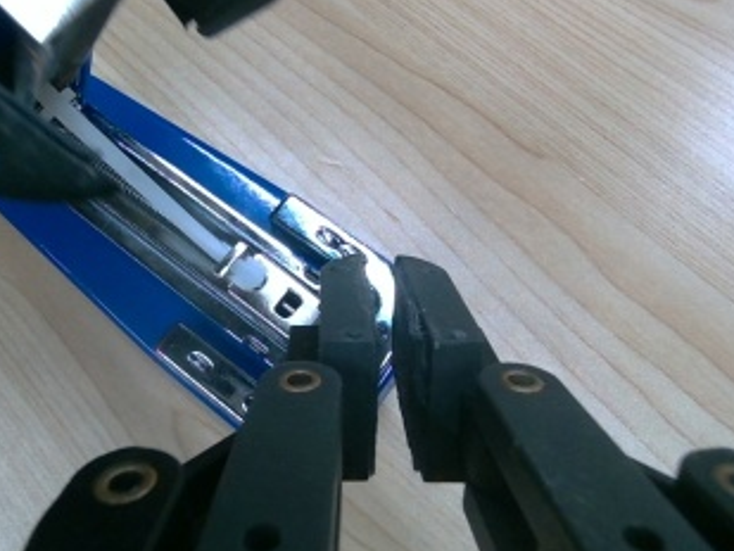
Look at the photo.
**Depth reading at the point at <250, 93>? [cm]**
16 centimetres

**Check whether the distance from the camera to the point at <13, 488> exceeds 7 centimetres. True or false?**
true

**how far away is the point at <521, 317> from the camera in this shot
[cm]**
14 centimetres

